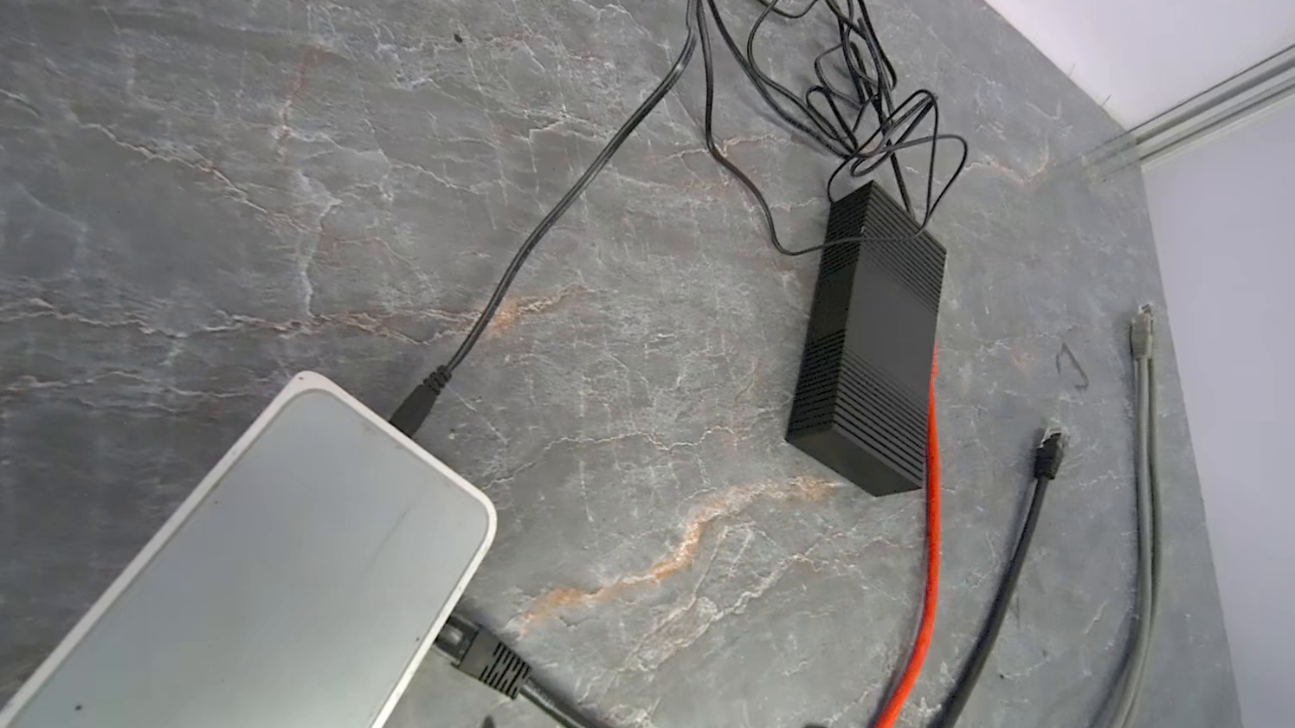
[request] The black ribbed box at pixel x=867, y=353, length end to end? Reply in plain English.
[reply] Roughly 14.5 cm at its longest.
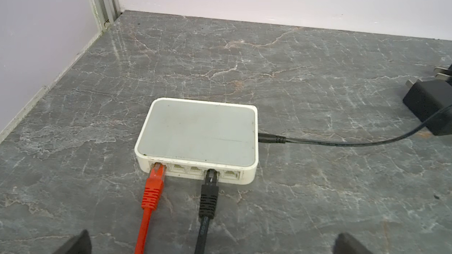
[request] The small white plastic switch box, length end to end? Reply in plain English.
[reply] Roughly 10.3 cm at its longest.
